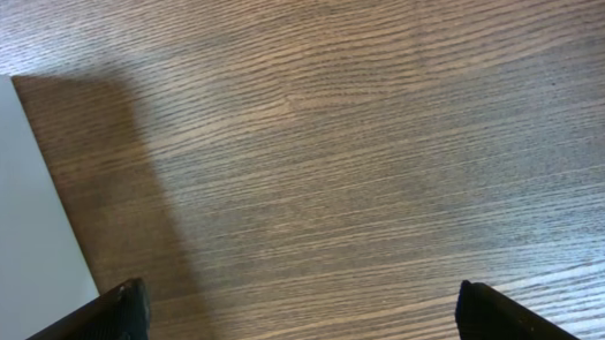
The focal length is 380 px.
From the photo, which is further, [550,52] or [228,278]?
[228,278]

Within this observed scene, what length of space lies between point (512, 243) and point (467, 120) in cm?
7.4

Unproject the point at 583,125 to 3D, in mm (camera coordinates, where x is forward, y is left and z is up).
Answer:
(192, -149, 24)

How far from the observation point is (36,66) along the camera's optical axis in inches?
8.42

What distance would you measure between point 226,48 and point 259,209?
9.1 centimetres

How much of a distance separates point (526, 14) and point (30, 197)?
0.280 meters

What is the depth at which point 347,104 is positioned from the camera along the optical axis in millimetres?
202

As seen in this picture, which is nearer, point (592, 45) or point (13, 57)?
point (592, 45)

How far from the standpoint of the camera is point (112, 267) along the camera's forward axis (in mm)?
230

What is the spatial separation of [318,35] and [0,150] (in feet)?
0.576

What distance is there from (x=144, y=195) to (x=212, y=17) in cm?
10.8

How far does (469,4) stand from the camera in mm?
188

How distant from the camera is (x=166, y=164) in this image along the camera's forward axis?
0.710 ft

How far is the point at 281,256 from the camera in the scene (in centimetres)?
21.9

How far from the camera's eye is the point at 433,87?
0.196 meters

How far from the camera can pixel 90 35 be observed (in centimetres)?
20.8

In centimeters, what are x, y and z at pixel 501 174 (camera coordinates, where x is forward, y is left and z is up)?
(20.0, -10.9, -0.3)

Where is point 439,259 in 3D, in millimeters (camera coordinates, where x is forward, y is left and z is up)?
(211, -78, -51)

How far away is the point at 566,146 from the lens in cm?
19.5

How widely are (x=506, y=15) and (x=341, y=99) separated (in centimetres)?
9.5
